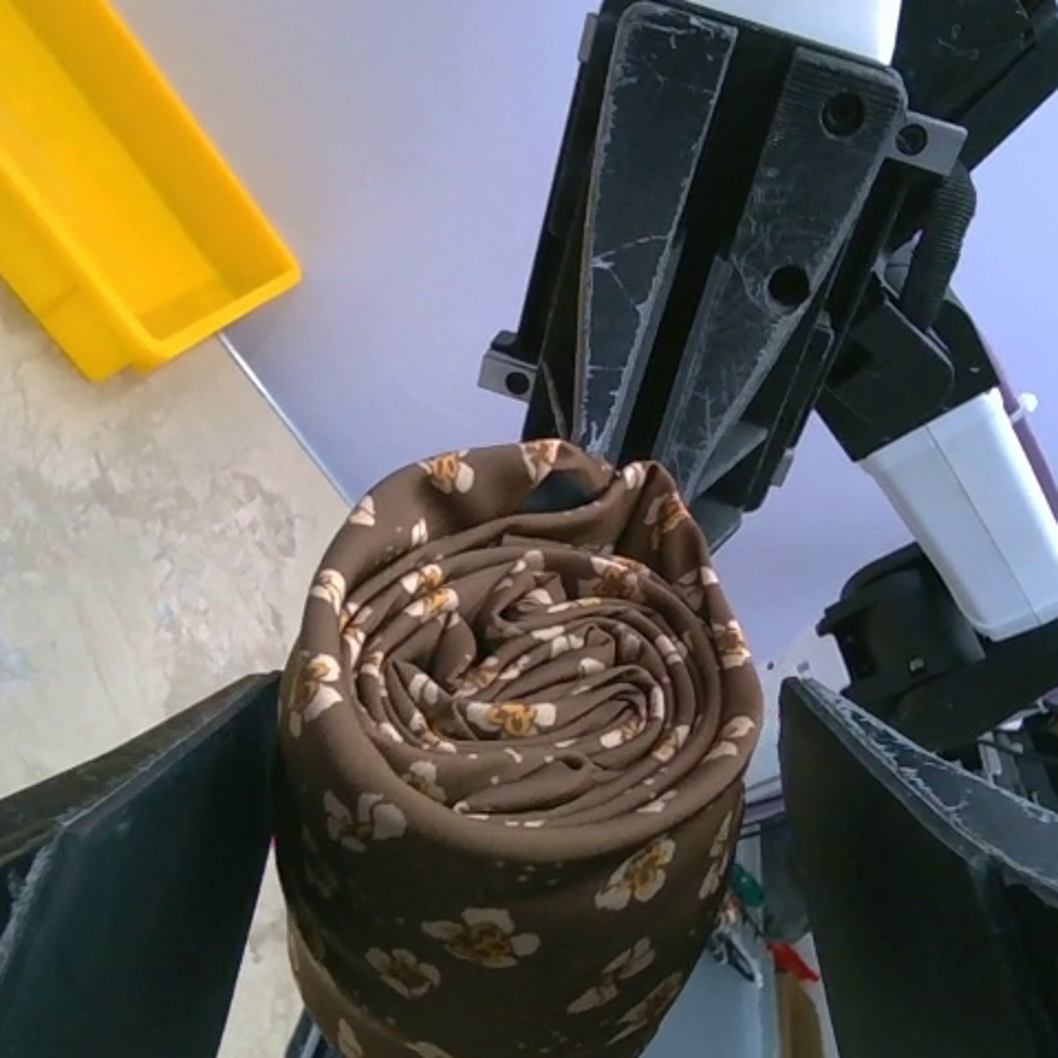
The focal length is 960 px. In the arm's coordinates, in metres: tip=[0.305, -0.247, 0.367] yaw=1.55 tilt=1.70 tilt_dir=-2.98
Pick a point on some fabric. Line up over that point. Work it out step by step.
Fabric: pixel (523, 688)
Going straight down, the gripper lands: left of the image
Gap right in the image: about -0.019 m (as if seen from straight overhead; perspective puts the point's pixel right of the landing spot)
Gap up in the image: about -0.025 m
Image right, in the arm's axes = (cos(yaw), sin(yaw)) = (cos(1.55), sin(1.55)) = (0.021, 1.000)
Image up, in the arm's axes = (-sin(yaw), cos(yaw)) = (-1.000, 0.021)
Move = gap right * image right + gap up * image up = -0.019 * (0.021, 1.000) + (-0.025) * (-1.000, 0.021) = (0.025, -0.020) m
New position = tip + move = (0.305, -0.247) + (0.025, -0.020) = (0.330, -0.267) m
Length of the move = sqrt(0.025^2 + (-0.020)^2) = 0.032 m
Lined up before moving (within 0.02 m)? 0.032 >= 0.02, so no
